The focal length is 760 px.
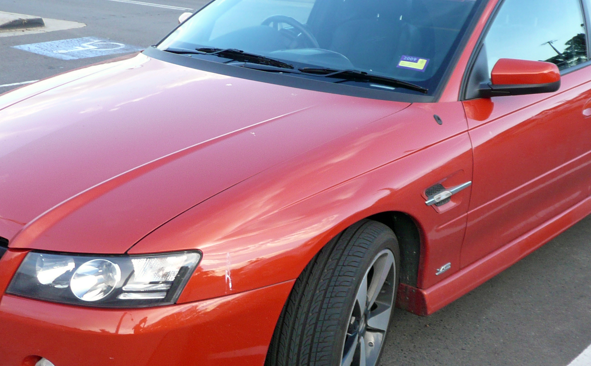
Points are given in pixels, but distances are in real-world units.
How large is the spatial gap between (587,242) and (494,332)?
54.0 inches

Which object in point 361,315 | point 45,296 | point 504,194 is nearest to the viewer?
point 45,296

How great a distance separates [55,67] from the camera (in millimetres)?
8598

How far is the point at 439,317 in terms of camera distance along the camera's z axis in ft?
11.6

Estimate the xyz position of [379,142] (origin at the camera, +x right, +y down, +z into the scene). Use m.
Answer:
(0.30, -0.14, 2.67)

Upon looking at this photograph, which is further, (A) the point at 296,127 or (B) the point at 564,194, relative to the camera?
(B) the point at 564,194

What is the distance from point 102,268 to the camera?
2114 mm

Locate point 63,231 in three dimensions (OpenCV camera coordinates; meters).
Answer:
(-0.66, 0.14, 2.18)

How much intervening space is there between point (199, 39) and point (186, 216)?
1742 mm

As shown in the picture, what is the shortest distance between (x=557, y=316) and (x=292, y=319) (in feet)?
5.68

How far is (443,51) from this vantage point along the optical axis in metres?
3.13

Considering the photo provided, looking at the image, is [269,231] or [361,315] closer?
[269,231]

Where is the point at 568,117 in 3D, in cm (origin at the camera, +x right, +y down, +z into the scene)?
(127, -30, 352)

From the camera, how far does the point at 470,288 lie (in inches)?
126

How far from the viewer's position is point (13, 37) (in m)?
10.7

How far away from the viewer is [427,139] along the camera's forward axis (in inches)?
110

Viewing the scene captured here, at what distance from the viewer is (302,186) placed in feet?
7.83

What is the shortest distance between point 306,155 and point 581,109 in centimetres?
175

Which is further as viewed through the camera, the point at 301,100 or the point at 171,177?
the point at 301,100

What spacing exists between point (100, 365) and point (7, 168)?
0.81 metres

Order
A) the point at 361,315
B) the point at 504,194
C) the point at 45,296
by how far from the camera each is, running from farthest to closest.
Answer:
the point at 504,194, the point at 361,315, the point at 45,296

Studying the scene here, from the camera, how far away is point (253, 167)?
2412 millimetres

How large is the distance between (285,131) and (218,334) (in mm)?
792
